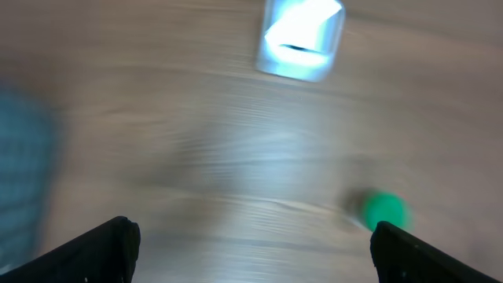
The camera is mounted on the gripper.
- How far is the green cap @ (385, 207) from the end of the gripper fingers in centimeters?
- 36 cm
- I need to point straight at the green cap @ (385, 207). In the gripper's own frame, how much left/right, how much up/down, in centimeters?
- right: 20 cm, then down: 19 cm
